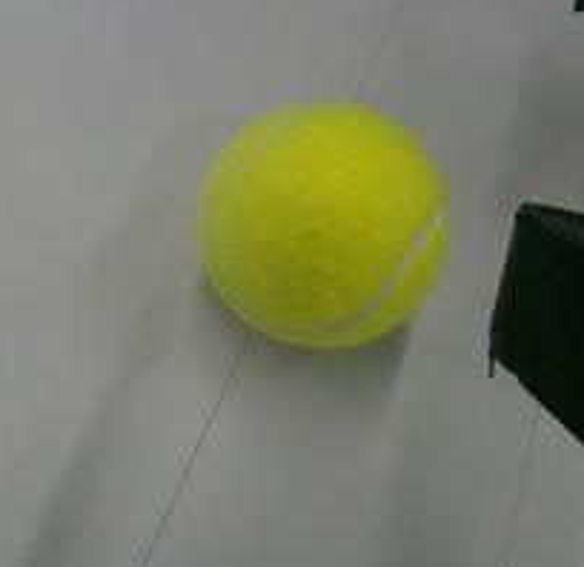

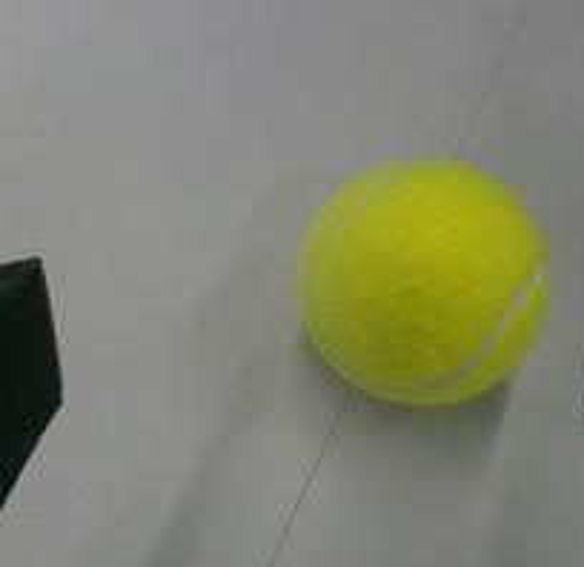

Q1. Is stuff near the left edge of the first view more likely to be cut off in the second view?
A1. no

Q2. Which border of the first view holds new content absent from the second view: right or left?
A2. right

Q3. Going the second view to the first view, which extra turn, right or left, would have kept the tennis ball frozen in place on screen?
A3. left

